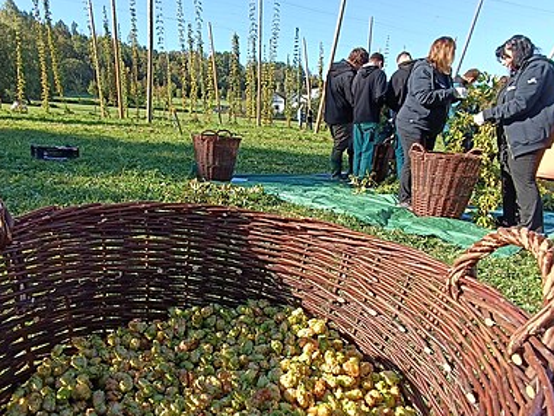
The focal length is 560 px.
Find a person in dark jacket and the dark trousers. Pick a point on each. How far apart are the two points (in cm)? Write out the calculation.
Person in dark jacket: pixel (525, 129), depth ≈ 458.5 cm
Dark trousers: pixel (522, 190), depth ≈ 477.1 cm
Offset across the image ≈ 48.6 cm
Depth offset = 477.1 − 458.5 = 18.6 cm
Total distance = √(offset across the image² + depth offset²) = √(48.6² + 18.6²) = 52.0 cm
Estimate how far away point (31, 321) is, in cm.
240.7
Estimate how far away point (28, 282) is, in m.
2.35
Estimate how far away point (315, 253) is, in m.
2.60
